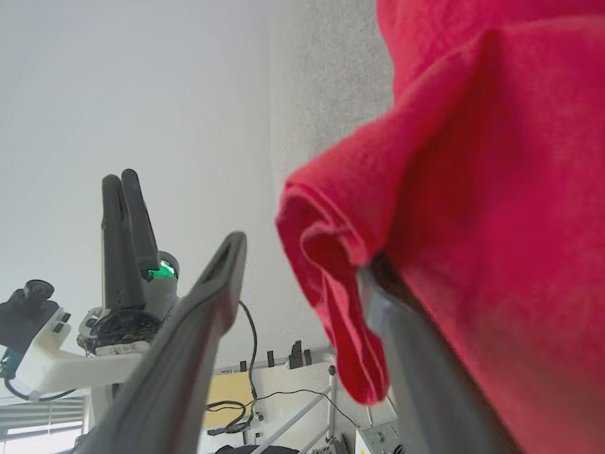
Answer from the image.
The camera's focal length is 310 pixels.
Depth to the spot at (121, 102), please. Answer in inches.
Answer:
The depth is 28.9 inches.
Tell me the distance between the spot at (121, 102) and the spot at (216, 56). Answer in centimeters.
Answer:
That's roughly 28.0 centimeters.
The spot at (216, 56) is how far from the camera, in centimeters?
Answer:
Looks like 83.3 centimeters.
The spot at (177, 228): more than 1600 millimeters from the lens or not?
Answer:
No
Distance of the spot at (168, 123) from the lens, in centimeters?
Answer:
77.6 centimeters or so.
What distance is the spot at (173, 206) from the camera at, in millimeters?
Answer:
Estimated at 789 millimeters.
